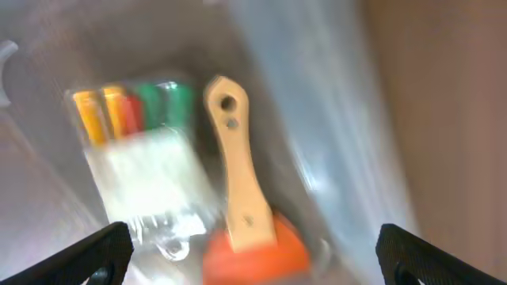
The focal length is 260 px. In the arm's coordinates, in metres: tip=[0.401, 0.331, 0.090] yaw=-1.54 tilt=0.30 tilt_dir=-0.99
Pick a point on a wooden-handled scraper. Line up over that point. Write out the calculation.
Wooden-handled scraper: at (236, 182)
Going straight down, the gripper lands at: (216, 153)
Error right in the image ≈ 0.010 m
Error up in the image ≈ -0.012 m
Image right, in the arm's axes = (cos(yaw), sin(yaw)) = (cos(-1.54), sin(-1.54)) = (0.031, -1.000)
Image up, in the arm's axes = (-sin(yaw), cos(yaw)) = (1.000, 0.031)
Move = error right * image right + error up * image up = 0.010 * (0.031, -1.000) + (-0.012) * (1.000, 0.031) = (-0.012, -0.010) m
New position = tip + move = (0.401, 0.331) + (-0.012, -0.010) = (0.389, 0.321) m
Distance to move = sqrt((-0.012)^2 + (-0.010)^2) = 0.016 m
Already lined up (within 0.02 m)? 0.016 < 0.02, so yes
